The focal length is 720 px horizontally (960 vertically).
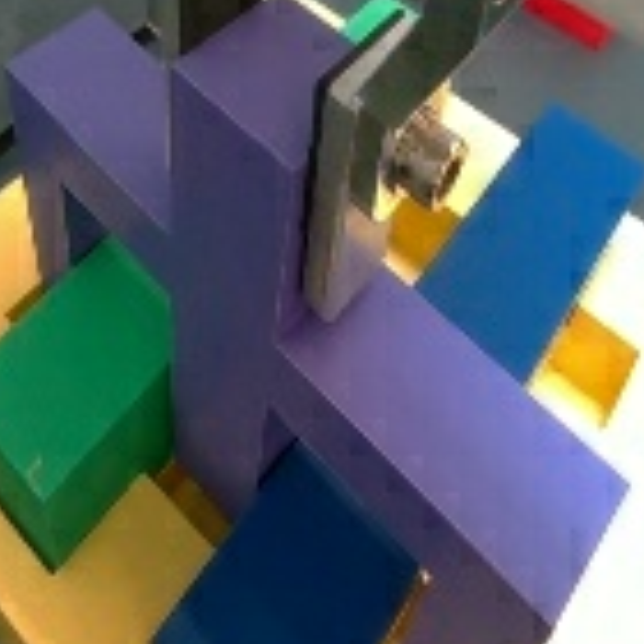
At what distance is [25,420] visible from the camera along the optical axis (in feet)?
0.56

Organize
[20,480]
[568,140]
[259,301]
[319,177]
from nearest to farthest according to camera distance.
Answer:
[319,177] → [259,301] → [20,480] → [568,140]

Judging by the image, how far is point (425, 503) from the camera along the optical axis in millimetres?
134

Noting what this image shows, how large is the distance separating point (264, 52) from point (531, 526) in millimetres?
81

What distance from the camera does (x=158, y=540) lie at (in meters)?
0.19

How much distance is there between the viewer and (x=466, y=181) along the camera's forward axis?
0.920 ft

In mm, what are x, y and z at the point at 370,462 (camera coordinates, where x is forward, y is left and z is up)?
(140, -9, -20)

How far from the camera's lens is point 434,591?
0.473 ft

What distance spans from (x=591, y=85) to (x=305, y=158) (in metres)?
0.35

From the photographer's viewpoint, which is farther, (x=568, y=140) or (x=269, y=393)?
(x=568, y=140)

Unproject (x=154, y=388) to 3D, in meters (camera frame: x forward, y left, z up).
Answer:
(0.185, 0.044, -0.013)

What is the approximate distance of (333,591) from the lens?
15.9 centimetres

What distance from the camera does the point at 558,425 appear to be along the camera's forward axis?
145 mm

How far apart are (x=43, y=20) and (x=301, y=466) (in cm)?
25.1

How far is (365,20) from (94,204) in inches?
5.44

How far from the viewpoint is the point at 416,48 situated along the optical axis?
0.361 feet

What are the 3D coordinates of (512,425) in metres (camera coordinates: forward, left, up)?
(0.143, -0.036, -0.015)

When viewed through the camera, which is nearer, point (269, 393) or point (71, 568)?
point (269, 393)

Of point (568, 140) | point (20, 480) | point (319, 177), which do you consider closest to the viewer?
point (319, 177)

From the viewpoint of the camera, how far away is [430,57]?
109 millimetres

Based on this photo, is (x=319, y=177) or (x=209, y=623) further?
(x=209, y=623)

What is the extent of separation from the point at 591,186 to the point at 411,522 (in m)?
0.14

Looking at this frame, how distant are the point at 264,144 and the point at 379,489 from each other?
2.16 inches
